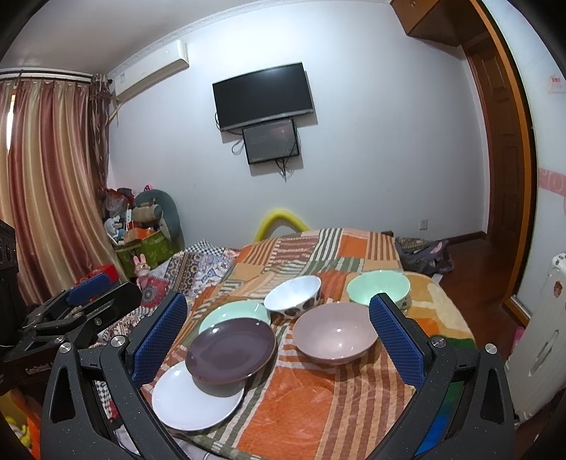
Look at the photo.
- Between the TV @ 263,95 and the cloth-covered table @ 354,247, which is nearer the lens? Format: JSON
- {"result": "cloth-covered table"}
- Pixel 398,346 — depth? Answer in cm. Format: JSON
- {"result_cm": 7.9}
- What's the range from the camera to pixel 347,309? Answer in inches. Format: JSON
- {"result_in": 15.7}
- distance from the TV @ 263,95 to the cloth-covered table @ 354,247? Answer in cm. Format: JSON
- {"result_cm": 129.3}
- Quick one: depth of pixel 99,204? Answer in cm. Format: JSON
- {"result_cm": 160.8}
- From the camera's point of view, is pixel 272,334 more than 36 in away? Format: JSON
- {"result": false}
